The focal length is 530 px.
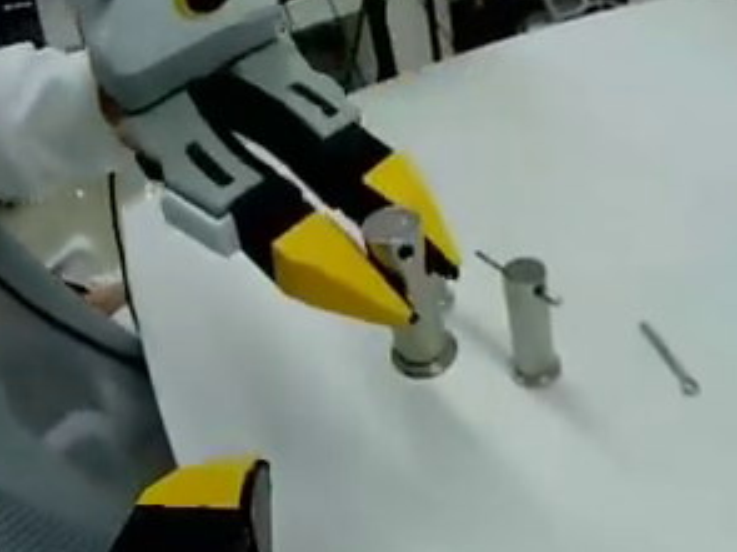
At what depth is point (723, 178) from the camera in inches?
13.04

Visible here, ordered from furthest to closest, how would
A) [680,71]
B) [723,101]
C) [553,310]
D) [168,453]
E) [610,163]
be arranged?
[680,71] → [723,101] → [610,163] → [168,453] → [553,310]

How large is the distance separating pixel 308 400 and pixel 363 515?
0.256 ft

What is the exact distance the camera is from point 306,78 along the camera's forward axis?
208mm

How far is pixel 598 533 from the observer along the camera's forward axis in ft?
0.58

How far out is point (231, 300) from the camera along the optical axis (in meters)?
0.37

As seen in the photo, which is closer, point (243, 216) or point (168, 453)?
point (243, 216)

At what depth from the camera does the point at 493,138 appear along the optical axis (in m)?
0.47

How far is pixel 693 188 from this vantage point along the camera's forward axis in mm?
330

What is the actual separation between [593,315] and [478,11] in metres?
2.25

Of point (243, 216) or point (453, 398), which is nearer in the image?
point (243, 216)

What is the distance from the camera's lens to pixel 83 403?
28.9 centimetres

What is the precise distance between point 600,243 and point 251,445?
0.24m

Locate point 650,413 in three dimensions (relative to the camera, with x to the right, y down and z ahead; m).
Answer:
(0.124, 0.065, 0.211)

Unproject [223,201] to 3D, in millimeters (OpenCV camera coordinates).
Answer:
(-49, -24, 172)

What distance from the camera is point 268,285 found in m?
0.37

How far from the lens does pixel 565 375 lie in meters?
0.24

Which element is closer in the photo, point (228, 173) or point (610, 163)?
point (228, 173)

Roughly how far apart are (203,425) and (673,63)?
627 mm

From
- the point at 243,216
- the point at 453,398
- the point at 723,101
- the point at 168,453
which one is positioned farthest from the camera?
the point at 723,101

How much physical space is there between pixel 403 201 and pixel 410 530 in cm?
13.5

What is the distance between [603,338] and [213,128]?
0.688 feet

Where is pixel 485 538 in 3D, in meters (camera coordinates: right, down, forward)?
(0.041, 0.107, 0.193)
